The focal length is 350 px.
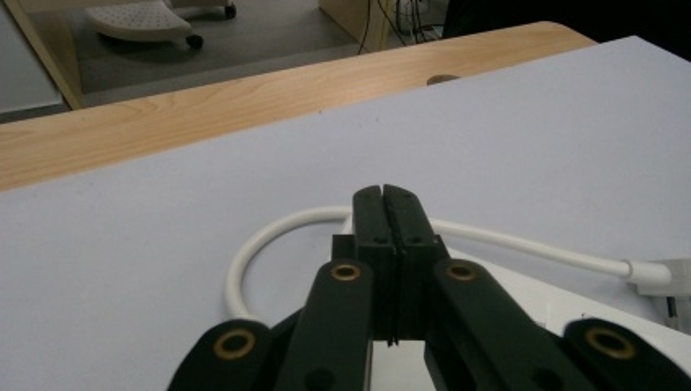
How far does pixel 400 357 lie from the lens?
0.114 m

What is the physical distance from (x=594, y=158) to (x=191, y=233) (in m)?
0.268

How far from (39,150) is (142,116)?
68mm

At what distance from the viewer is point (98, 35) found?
1.527 metres

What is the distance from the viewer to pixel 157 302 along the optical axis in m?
0.156

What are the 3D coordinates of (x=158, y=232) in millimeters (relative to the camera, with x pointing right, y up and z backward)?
(-95, -19, -179)

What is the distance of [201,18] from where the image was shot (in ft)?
5.640

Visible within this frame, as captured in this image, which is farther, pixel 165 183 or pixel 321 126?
pixel 321 126

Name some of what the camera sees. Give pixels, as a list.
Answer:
- cable (269,237)

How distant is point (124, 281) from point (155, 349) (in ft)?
0.125

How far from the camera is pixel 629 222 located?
0.210 meters

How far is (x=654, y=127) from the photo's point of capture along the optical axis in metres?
0.281

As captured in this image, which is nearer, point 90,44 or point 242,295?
point 242,295

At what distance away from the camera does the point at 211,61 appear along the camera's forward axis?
4.826ft

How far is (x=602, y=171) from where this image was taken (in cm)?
23.9

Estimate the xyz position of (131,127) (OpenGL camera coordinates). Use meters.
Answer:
(-0.158, 0.050, -0.260)

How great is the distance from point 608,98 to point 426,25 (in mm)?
1703
